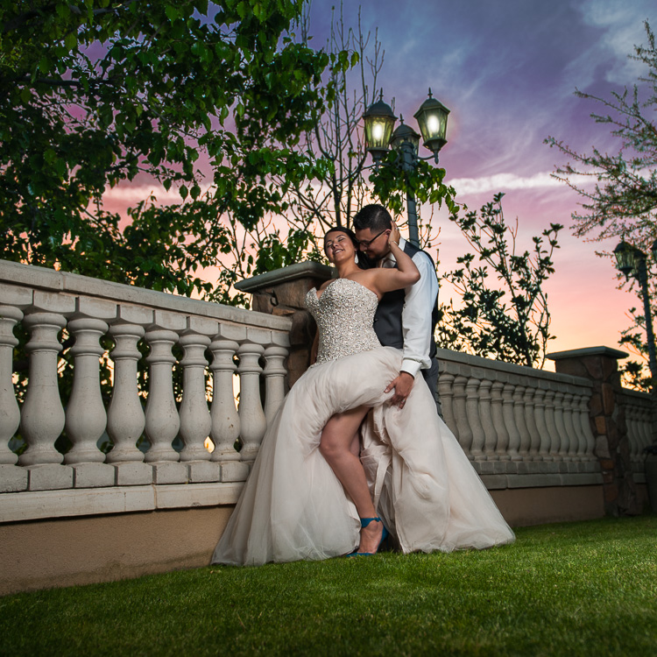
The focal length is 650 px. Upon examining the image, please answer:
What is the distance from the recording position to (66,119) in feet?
30.3

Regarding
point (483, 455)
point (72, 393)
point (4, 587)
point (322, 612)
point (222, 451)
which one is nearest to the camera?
point (322, 612)

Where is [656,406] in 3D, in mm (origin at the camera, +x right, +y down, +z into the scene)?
(4525, 1069, 9031)

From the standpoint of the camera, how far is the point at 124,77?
7375mm

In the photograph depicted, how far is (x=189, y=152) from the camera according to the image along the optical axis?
24.5 ft

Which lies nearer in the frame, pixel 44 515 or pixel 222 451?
pixel 44 515

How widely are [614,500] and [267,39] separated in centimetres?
645

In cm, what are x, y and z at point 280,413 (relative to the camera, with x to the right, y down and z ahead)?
(-27, 48, 376)

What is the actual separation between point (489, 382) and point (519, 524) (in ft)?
4.42

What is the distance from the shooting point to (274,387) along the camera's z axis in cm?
447

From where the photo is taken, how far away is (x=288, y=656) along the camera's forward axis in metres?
1.65

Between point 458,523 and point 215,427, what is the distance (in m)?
1.56

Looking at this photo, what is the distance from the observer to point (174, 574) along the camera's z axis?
10.8 feet

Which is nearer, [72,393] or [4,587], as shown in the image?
[4,587]

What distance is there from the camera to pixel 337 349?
13.1 feet

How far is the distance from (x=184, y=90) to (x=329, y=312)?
15.3ft

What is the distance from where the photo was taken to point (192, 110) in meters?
7.28

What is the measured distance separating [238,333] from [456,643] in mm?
2890

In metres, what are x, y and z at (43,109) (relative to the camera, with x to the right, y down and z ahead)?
(-3.86, -2.96, 8.88)

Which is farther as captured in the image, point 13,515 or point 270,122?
point 270,122

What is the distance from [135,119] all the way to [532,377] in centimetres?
501

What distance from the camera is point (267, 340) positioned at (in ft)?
14.6

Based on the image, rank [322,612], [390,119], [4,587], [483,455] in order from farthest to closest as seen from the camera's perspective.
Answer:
[390,119]
[483,455]
[4,587]
[322,612]
